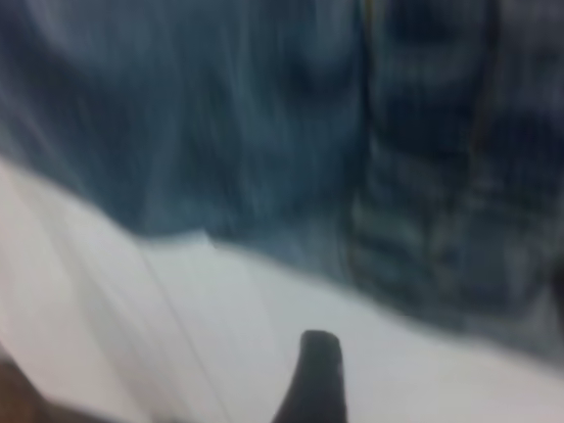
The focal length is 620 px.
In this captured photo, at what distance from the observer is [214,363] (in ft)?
1.217

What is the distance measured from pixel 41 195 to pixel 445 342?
28.4 centimetres

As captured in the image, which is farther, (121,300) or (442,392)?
(121,300)

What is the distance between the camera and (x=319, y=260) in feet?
0.730

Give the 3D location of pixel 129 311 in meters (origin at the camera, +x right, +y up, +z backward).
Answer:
(-0.102, -0.067, -0.415)

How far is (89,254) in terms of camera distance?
0.401m

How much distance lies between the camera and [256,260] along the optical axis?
0.863 ft

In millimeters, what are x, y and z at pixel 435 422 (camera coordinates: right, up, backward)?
(59, -82, -244)

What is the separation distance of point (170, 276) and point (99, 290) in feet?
0.380

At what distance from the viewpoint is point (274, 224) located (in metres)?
0.228

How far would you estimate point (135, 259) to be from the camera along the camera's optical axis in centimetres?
35.5

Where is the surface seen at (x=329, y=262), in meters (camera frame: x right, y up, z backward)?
(0.017, -0.018, -0.219)

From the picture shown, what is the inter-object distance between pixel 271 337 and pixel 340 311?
0.214ft

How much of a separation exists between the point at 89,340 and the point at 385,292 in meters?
0.382

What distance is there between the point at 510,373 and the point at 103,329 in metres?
0.351

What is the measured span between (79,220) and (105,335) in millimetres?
142

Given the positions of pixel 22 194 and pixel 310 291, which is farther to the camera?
pixel 22 194

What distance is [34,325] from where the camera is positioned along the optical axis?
62.9cm

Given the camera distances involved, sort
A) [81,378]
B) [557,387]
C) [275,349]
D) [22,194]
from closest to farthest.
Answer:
[557,387]
[275,349]
[22,194]
[81,378]

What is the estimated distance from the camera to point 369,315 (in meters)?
0.234

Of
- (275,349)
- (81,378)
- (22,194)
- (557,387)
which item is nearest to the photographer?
(557,387)

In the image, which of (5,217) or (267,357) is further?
(5,217)

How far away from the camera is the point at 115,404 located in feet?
1.961
